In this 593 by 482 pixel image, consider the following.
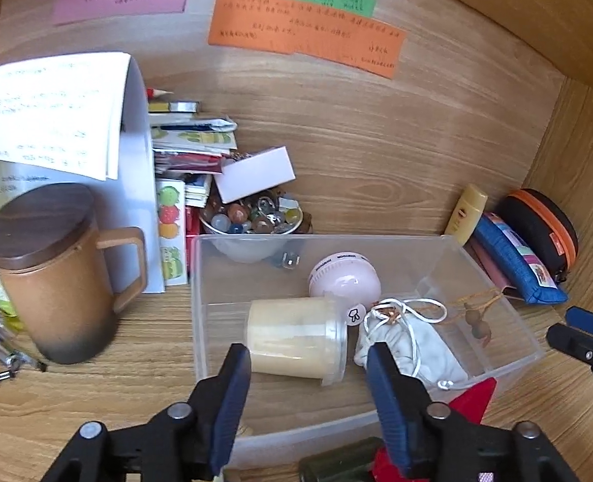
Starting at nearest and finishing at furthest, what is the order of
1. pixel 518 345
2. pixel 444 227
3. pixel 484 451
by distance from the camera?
pixel 484 451 < pixel 518 345 < pixel 444 227

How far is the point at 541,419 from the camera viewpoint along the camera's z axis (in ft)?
0.678

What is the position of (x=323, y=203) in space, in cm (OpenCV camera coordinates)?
(3.5, -4.9, 40.3)

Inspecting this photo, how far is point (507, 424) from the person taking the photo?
8.04 inches

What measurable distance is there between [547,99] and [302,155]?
430mm

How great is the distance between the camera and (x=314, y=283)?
0.832ft

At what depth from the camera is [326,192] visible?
1.296ft

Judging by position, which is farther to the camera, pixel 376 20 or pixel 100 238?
pixel 376 20

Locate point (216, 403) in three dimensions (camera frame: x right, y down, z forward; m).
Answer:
(-0.023, 0.045, 0.077)

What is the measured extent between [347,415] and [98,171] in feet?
0.769

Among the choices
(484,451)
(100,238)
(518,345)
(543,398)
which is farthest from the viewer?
(543,398)

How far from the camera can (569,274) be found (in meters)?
0.351

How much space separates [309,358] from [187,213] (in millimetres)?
153

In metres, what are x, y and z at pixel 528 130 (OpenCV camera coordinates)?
(0.375, -0.195, 0.388)

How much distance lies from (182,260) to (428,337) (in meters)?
0.217

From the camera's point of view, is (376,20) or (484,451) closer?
(484,451)

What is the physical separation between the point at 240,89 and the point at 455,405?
1.082 feet

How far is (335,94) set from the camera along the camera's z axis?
12.76 inches

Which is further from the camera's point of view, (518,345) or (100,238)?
(518,345)

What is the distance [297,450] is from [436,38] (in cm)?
43.0

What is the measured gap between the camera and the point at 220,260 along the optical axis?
0.249 m

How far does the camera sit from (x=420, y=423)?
0.067 meters

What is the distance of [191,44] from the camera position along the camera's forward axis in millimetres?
258
